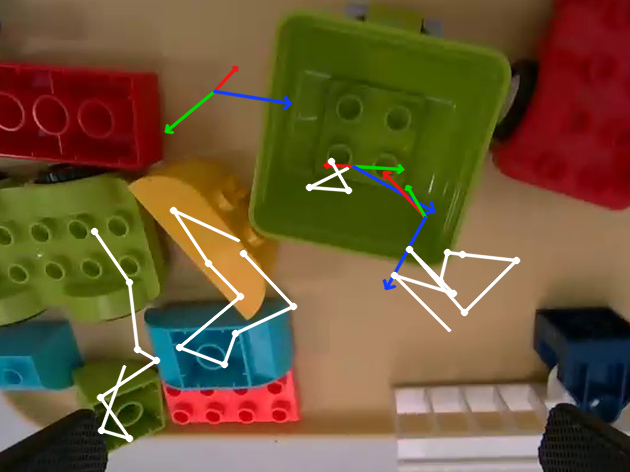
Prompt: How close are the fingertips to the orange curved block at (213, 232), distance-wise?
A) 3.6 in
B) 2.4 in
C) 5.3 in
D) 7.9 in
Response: A

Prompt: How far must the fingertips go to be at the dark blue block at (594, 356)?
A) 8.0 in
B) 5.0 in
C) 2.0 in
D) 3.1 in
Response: B

